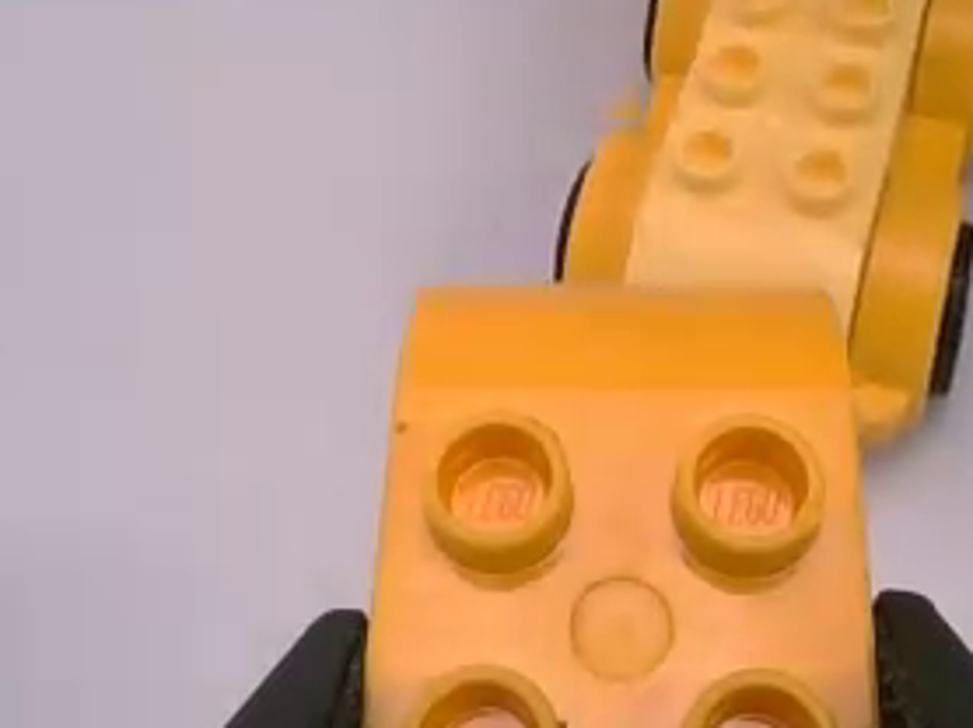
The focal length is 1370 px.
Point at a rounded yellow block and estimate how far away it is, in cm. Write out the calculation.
Pixel: (621, 635)
Endpoints: (369, 649), (873, 649)
Size in pixels = 873 - 369 = 504 px
Physical size: about 3.2 cm
Depth = focal length * physical size / size in pixels = 1370 * 3.2 / 504 = 8.7 cm
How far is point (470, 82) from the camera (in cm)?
26.2
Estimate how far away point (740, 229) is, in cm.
19.3
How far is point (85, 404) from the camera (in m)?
0.231
